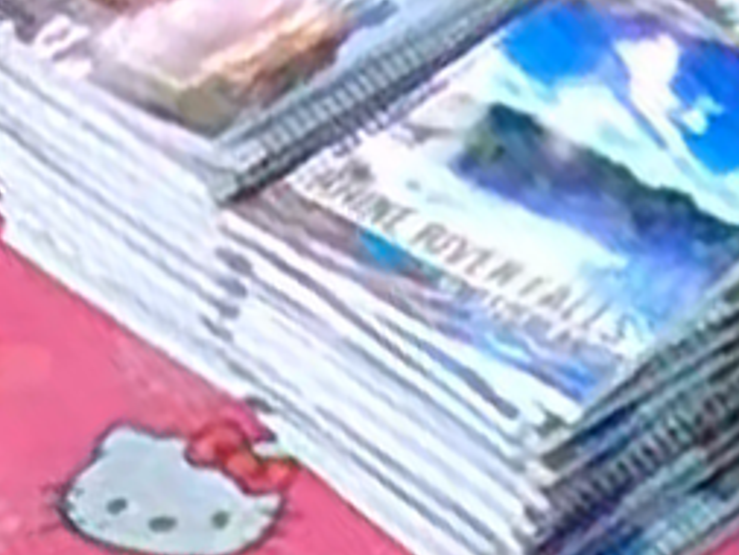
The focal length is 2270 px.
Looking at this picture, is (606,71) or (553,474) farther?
(606,71)

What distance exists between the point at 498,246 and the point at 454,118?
0.263 feet

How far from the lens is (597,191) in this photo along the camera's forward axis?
80.0 centimetres

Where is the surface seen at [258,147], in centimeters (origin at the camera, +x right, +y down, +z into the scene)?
(-4.0, -4.7, 82.7)

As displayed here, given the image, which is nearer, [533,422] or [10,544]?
[533,422]

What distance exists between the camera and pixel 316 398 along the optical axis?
80.7 cm

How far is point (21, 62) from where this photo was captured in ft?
2.910

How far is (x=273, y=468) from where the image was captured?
0.843m

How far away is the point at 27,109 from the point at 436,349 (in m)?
0.242

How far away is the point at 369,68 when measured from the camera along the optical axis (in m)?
0.851

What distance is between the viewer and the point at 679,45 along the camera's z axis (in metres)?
0.873

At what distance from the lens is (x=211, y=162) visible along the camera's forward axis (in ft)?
2.714

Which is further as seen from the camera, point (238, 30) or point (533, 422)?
point (238, 30)

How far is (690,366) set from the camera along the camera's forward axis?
2.541 feet

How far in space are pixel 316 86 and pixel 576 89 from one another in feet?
0.317

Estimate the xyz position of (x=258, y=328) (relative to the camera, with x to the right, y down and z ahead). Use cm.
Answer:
(-4.0, 1.8, 81.6)

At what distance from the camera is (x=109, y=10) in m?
0.870

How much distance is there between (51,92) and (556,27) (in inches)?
7.76

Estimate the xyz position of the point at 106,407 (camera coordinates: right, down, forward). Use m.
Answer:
(-0.101, 0.050, 0.867)

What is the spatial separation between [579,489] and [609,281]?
0.070 m

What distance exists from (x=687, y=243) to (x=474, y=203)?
0.074 metres
